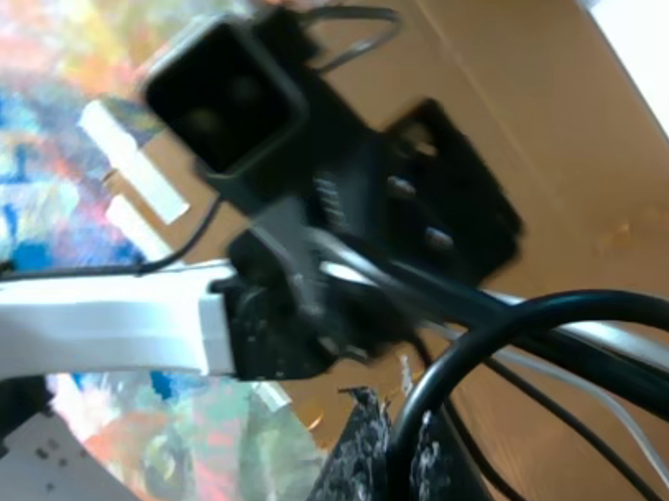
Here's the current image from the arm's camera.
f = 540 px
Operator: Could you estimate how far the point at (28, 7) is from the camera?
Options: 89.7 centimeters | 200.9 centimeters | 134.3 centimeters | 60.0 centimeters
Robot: 89.7 centimeters
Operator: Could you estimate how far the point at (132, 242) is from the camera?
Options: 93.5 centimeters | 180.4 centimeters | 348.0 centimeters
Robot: 93.5 centimeters
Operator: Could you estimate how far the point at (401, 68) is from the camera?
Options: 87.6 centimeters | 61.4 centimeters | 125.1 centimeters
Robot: 87.6 centimeters
